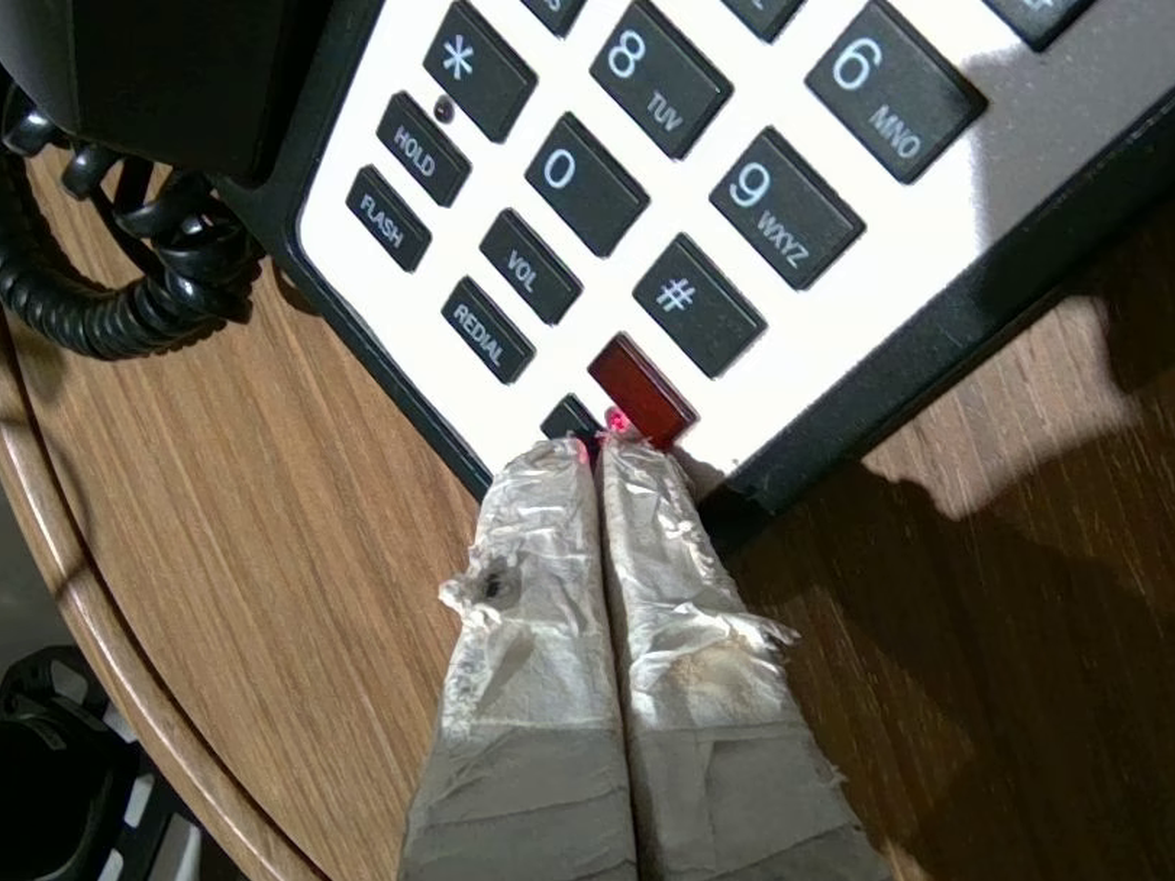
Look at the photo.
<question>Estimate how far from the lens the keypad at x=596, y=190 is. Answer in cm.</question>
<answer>Maybe 11.4cm.</answer>
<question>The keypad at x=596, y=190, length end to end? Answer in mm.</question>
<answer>Approximately 15mm.</answer>
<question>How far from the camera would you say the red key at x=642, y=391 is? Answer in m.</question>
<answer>It's 0.121m away.</answer>
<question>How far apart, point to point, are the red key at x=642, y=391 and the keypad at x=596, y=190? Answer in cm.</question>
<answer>That's roughly 2.5cm.</answer>
